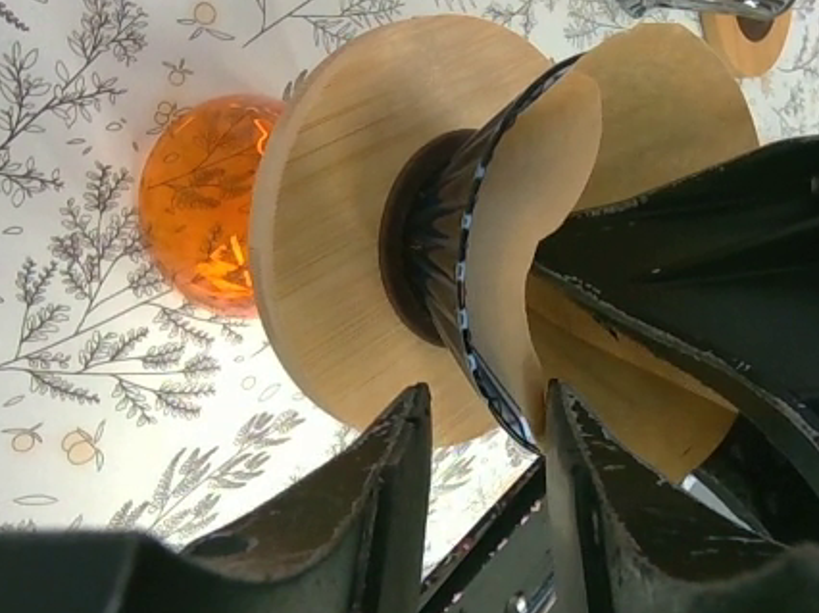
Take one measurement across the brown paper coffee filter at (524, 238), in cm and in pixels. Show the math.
Physical span ≈ 5.7 cm
Endpoints: (498, 374), (554, 86)
Span in the image = √((554 - 498)² + (374 - 86)²) = 293 px
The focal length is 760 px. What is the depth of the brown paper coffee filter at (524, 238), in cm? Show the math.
Distance from the camera = focal length × physical span / span in the image = 760 × 5.7 / 293 = 14.8 cm
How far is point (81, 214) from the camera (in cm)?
27.0
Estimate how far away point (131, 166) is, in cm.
27.9
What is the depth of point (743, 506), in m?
0.193
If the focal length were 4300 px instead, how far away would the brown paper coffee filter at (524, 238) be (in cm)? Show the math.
Distance from the camera = focal length × physical span / span in the image = 4300 × 5.7 / 293 = 83.7 cm
